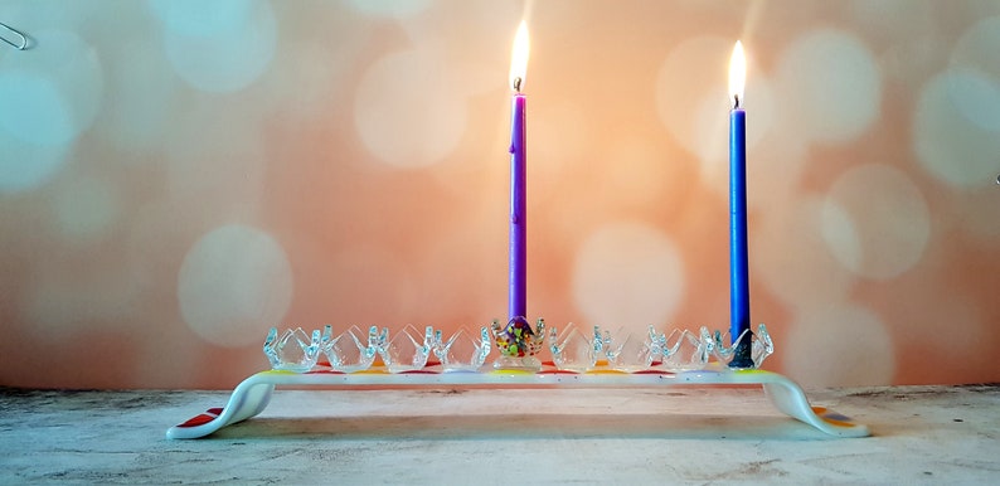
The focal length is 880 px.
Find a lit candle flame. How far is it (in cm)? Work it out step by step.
Location: (519, 58)
Edges: (517, 91), (523, 20)
Span in pixels = sqrt((523 - 517)^2 + (91 - 20)^2) = 71 px
Actual span: about 2.7 cm
Distance from the camera = focal length * actual span / span in pixels = 880 * 2.7 / 71 = 33.5 cm
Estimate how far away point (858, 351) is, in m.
0.454
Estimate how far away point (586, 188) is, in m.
0.454
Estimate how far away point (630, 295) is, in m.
0.449
